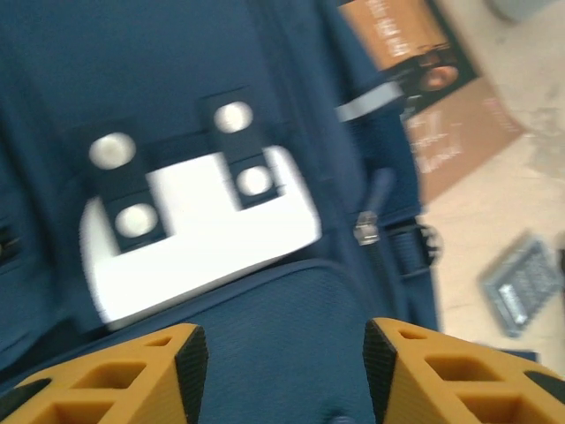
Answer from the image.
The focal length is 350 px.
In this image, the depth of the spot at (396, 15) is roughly 28 cm.
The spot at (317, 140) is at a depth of 20 cm.
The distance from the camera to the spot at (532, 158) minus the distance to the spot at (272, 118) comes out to 16 cm.
